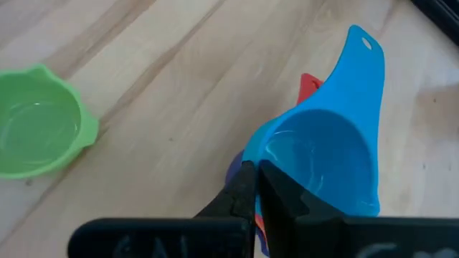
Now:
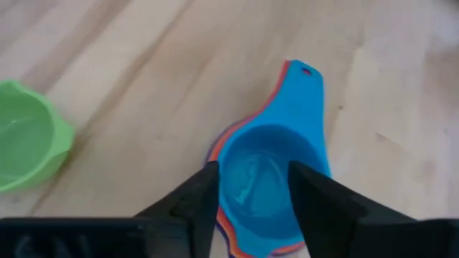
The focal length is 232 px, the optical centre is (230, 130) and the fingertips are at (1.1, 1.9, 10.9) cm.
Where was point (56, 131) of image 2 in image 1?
[81, 122]
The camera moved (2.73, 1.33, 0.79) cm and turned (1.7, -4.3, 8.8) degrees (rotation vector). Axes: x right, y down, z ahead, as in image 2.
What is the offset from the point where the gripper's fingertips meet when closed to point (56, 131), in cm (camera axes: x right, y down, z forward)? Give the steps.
In image 1: (81, 122)
Lens distortion: small
Corrected for the turn = (81, 122) rotated by (-1.7, 4.3, -8.8) degrees = (105, 150)
Shift in x = 105 - 56 = 49 px
Pixels from centre = 105 - 230 = -125 px
Depth = (focal length × move right - pixels from centre × move ahead) / shift = (232 × 2.73 - (-125) × 0.79) / 49 = (633.36 - (-98.75)) / 49 = 732.11 / 49 = 14.9 cm
Right of the camera = (x - centre x) × depth / focal length = (56 - 230) × 14.9 / 232 = -11.2 cm
Down from the camera = (y - centre y) × depth / focal length = (131 - 130) × 14.9 / 232 = 0.1 cm
Offset = (right, down, depth) - fingertips = (-11.2, 0.1, 14.9) - (1.1, 1.9, 10.9) = (-12.3, -1.8, 4.0) cm
Would the fingertips close on that exact spot? no
